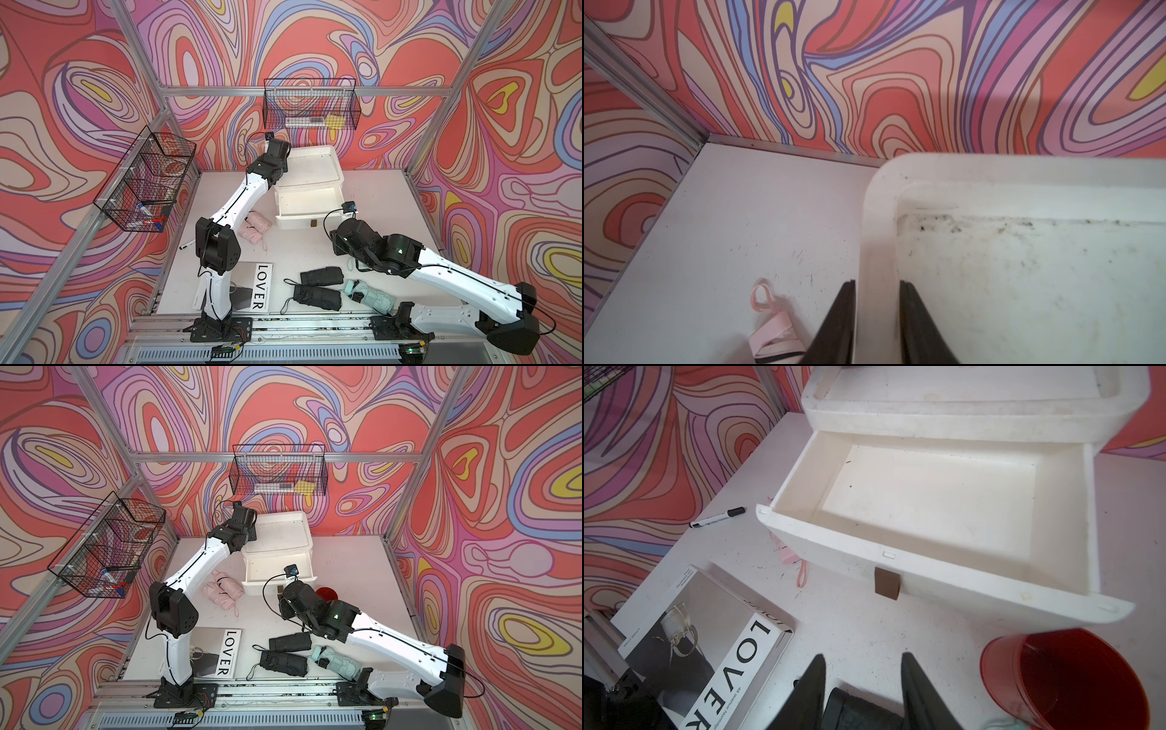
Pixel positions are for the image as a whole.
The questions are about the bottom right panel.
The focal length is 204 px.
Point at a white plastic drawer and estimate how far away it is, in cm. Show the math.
Position in the image: (930, 571)
Endpoints: (765, 524), (1096, 539)
Span in the image = √((1096 - 765)² + (539 - 524)²) = 331 px
Actual span ≈ 24.7 cm
Depth = focal length × actual span / span in the image = 204 × 24.7 / 331 = 15.2 cm
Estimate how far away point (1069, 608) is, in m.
0.116
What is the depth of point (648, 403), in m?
0.452
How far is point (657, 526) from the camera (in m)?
0.529
